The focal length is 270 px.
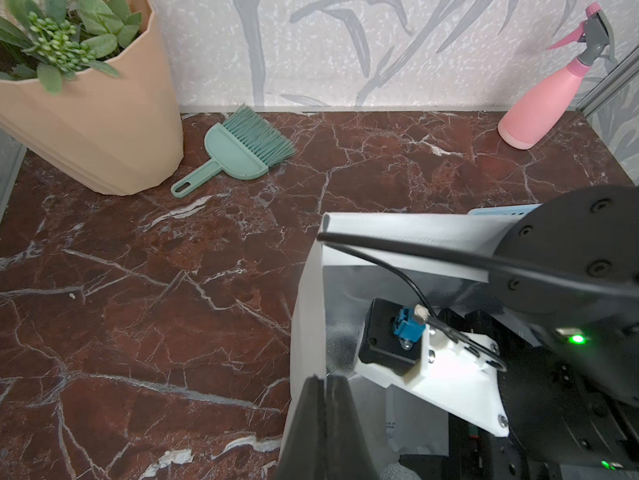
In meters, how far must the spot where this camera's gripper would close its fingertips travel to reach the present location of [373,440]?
0.240

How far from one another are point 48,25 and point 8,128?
0.372ft

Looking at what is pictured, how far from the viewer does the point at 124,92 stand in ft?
0.883

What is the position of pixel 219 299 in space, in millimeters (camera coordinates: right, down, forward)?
(-128, 71, 349)

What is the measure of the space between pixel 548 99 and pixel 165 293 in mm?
692

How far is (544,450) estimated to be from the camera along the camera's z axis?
139 mm

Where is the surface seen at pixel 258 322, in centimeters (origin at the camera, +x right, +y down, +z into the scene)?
(-7.7, 9.7, 34.3)

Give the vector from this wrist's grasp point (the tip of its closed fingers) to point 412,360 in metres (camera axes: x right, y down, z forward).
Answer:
(0.049, 0.013, 0.054)

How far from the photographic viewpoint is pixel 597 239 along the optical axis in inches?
3.53

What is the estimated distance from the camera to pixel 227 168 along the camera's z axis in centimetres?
42.8

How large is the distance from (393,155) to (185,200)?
0.360m

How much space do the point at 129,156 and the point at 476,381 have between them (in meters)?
0.401

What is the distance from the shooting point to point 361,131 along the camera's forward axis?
50.9cm

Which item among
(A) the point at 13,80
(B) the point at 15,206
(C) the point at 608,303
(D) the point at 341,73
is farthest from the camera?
(D) the point at 341,73

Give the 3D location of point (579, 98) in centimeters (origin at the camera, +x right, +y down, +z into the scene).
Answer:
(65.5, -33.4, 65.5)

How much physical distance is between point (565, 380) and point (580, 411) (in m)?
0.012

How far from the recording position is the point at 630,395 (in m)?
0.092

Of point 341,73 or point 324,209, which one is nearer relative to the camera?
point 324,209

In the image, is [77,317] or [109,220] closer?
[77,317]

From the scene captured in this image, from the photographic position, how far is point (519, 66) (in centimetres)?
55.4

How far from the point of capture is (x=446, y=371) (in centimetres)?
15.3

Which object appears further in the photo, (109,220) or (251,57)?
(251,57)

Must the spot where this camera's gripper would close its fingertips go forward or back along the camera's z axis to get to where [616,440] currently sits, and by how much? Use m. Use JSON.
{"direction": "forward", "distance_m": 0.019}

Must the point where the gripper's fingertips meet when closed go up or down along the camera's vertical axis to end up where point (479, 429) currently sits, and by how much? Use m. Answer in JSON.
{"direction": "down", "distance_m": 0.051}

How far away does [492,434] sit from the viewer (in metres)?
0.147

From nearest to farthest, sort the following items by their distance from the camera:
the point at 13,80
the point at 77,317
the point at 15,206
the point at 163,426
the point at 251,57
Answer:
the point at 13,80
the point at 163,426
the point at 77,317
the point at 15,206
the point at 251,57

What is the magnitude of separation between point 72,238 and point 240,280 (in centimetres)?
22.2
